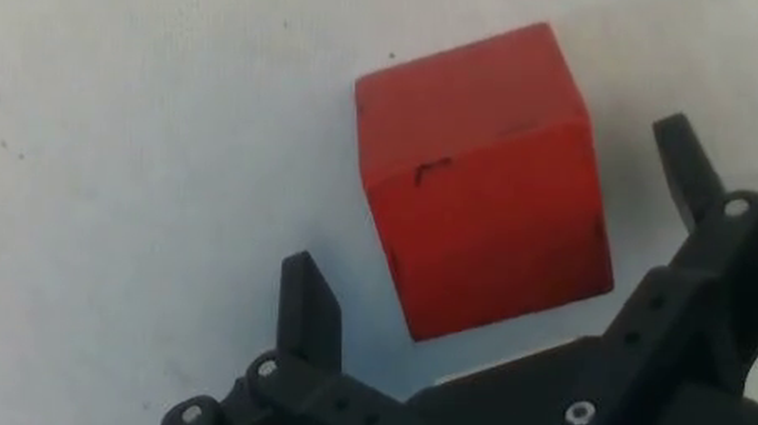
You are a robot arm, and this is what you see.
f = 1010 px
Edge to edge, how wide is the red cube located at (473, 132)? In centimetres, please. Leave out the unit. 5.0
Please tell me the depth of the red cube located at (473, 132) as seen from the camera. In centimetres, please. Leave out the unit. 22.6
